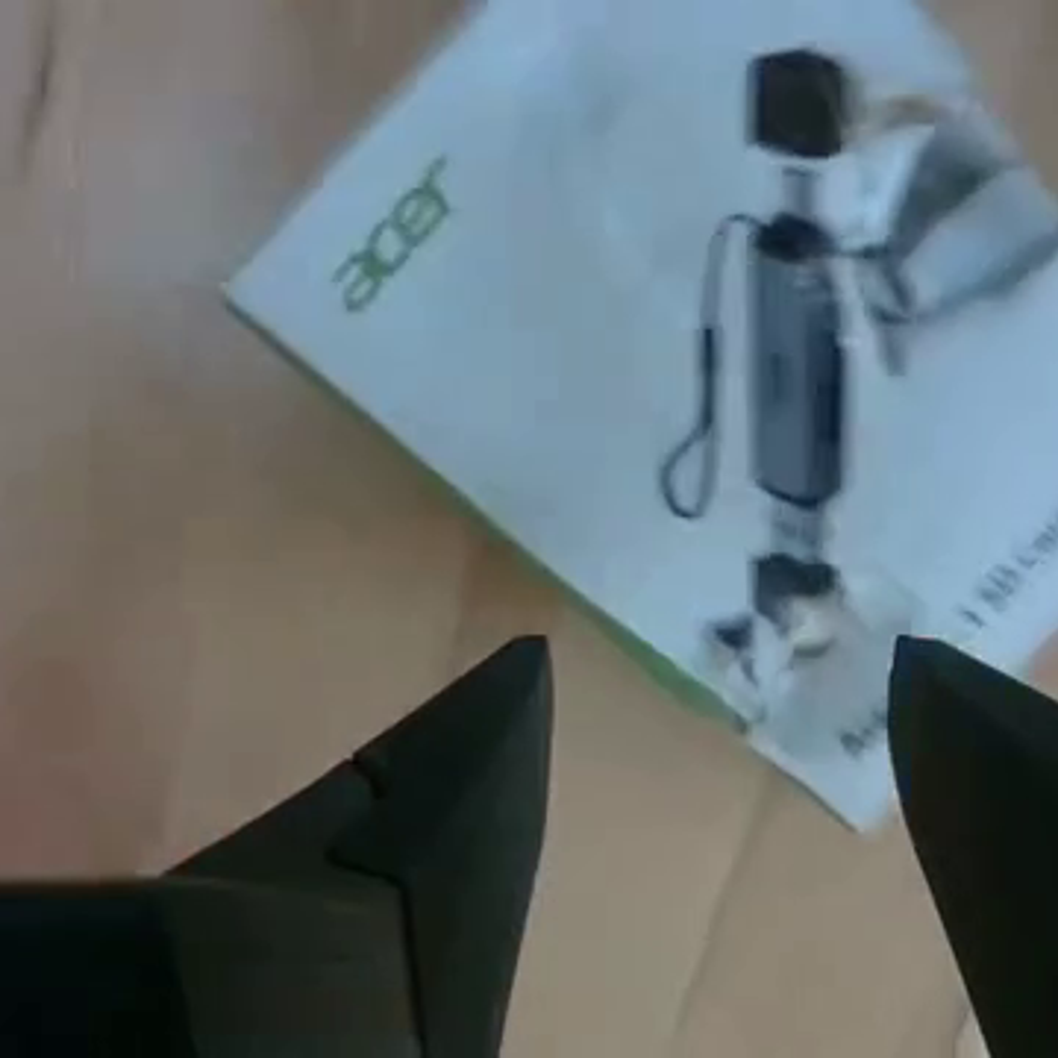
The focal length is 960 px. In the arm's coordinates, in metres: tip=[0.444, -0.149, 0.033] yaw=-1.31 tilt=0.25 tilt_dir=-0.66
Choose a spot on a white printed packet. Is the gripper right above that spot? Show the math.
White printed packet: pixel (742, 365)
Where the gripper would land: (690, 624)
Offset right in the image ≈ 0.005 m
Offset up in the image ≈ 0.036 m
Image right, in the arm's axes = (cos(yaw), sin(yaw)) = (cos(-1.31), sin(-1.31)) = (0.258, -0.966)
Image up, in the arm's axes = (-sin(yaw), cos(yaw)) = (0.966, 0.258)
Move = offset right × image right + offset up × image up = 0.005 × (0.258, -0.966) + 0.036 × (0.966, 0.258) = (0.036, 0.004) m
Target = tip + move = (0.444, -0.149) + (0.036, 0.004) = (0.480, -0.145) m
Length of the move = √(0.036² + 0.004²) = 0.036 m
Lined up (within 0.02 m)? 0.036 ≥ 0.02, so no
